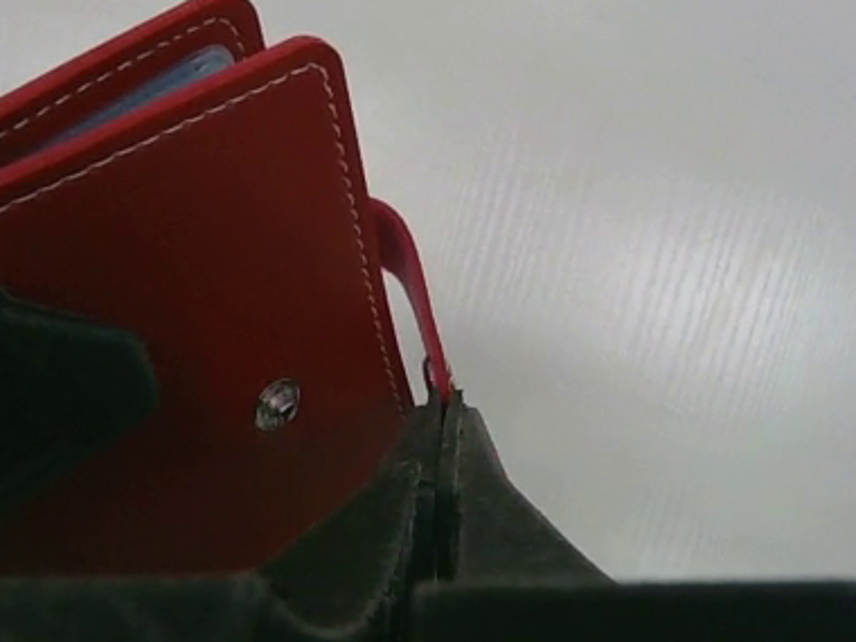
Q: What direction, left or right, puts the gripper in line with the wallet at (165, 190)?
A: Left.
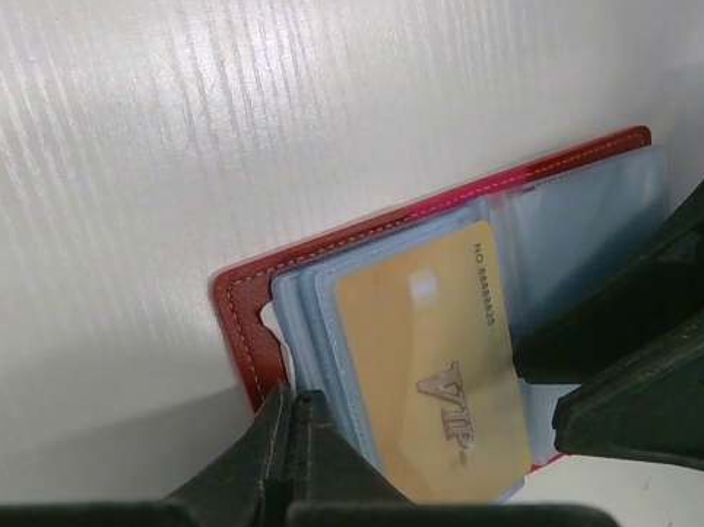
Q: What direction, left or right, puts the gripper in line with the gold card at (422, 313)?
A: Right.
